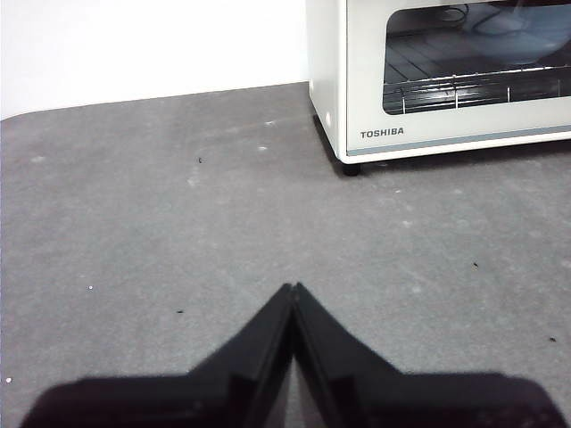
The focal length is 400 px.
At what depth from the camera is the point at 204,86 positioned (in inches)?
27.49

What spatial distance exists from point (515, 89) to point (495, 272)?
188 millimetres

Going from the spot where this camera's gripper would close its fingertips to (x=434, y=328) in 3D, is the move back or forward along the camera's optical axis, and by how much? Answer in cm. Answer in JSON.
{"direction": "forward", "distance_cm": 13.4}

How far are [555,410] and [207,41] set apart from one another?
0.702 m

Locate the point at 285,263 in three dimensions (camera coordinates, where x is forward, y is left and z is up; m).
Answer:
(0.319, 0.005, -0.039)

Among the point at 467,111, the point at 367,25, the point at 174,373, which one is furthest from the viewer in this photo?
the point at 467,111

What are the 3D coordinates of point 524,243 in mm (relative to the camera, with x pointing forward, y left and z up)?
(317, -181, -23)

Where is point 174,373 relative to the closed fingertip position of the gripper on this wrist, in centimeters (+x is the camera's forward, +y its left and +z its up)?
(12.1, 7.2, -6.6)

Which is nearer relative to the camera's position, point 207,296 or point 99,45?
point 207,296

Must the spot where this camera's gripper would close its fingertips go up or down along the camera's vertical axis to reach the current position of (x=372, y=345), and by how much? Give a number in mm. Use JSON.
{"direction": "down", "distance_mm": 51}

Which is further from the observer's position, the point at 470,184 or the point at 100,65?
the point at 100,65

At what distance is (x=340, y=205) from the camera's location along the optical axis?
0.382 m

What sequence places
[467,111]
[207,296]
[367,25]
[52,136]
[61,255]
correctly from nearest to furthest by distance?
[207,296], [367,25], [61,255], [467,111], [52,136]

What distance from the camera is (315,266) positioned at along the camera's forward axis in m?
0.314

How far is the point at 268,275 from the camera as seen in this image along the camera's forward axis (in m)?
0.309

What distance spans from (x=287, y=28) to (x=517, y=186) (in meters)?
0.454

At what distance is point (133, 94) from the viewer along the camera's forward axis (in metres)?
0.687

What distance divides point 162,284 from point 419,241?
0.676 ft

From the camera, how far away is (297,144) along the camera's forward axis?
504mm

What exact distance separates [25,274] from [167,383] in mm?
341

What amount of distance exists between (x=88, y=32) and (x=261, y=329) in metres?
0.686

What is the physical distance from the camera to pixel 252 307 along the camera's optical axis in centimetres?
28.4

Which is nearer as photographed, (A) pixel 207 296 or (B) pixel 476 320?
(B) pixel 476 320

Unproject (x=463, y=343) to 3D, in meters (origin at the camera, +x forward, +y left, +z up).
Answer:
(0.246, -0.104, -0.078)

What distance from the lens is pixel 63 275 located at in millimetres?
327

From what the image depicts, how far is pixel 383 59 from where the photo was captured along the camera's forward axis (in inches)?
13.57

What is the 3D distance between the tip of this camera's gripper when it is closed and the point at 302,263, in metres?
0.195
